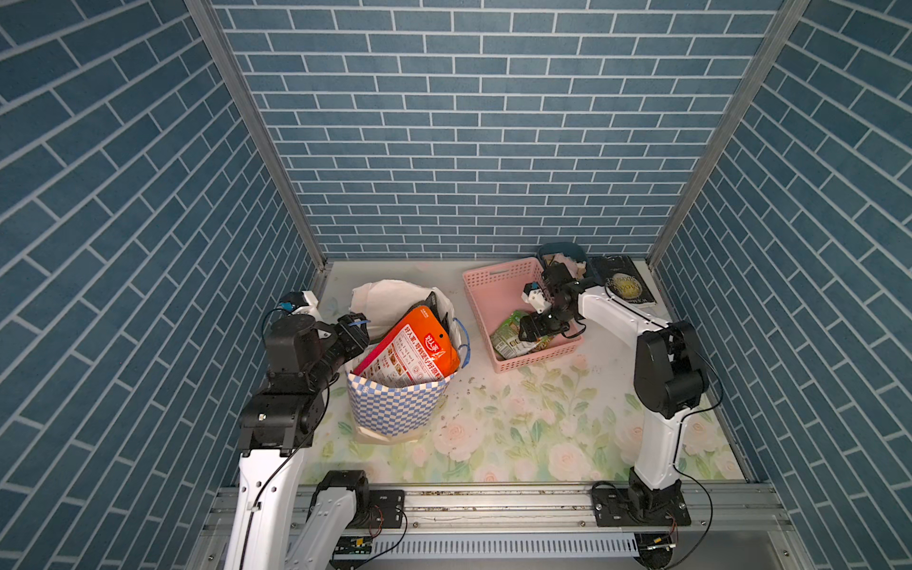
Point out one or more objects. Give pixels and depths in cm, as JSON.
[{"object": "dark teal storage bin", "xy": [571, 249], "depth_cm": 120.3}]
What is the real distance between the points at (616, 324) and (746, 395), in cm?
51.0
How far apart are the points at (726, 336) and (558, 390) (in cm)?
46.0
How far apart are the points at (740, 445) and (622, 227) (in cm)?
69.0
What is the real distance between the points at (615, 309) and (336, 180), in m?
0.855
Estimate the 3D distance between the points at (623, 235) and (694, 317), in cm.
34.2
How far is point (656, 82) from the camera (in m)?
0.836
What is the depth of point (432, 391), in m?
0.671
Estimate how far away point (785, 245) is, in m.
0.750
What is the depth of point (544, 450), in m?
0.833
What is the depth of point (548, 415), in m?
0.890
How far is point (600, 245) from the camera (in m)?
1.234
